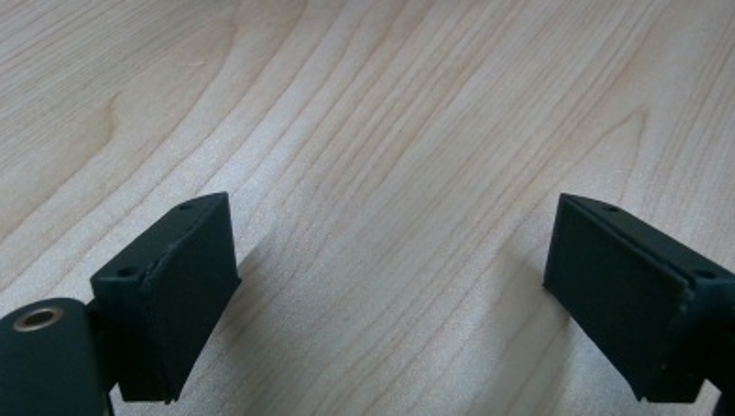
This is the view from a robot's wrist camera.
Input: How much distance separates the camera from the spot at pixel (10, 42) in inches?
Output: 5.4 inches
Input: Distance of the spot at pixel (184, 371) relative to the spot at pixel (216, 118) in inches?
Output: 3.1 inches
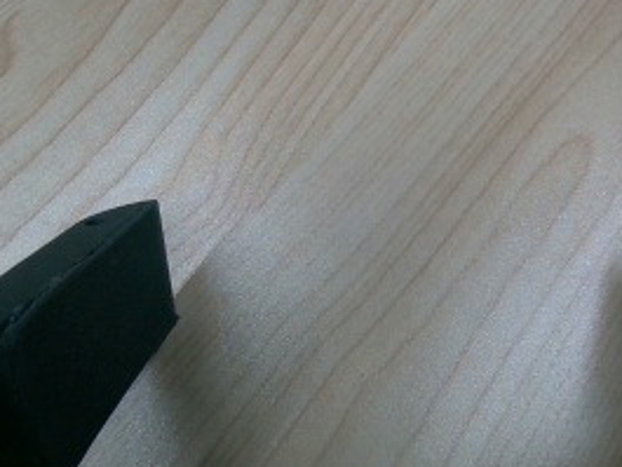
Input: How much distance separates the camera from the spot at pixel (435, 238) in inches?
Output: 4.0 inches
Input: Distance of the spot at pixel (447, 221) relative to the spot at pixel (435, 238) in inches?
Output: 0.2 inches
